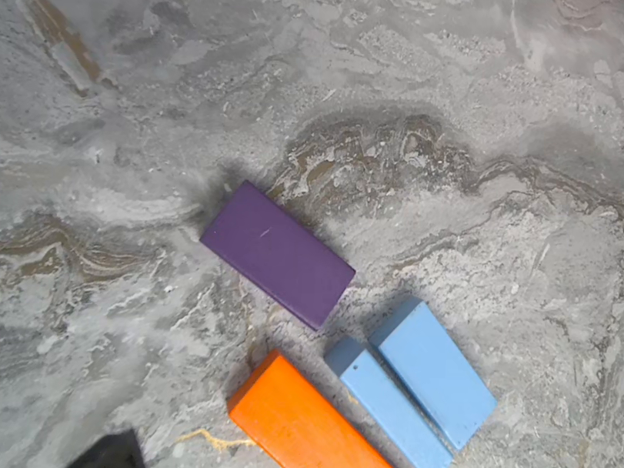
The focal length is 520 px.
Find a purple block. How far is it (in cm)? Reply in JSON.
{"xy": [265, 245], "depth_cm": 20.9}
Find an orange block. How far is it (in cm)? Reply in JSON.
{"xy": [281, 408], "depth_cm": 20.6}
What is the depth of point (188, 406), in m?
0.208
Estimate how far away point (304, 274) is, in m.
0.213
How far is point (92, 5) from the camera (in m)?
0.209
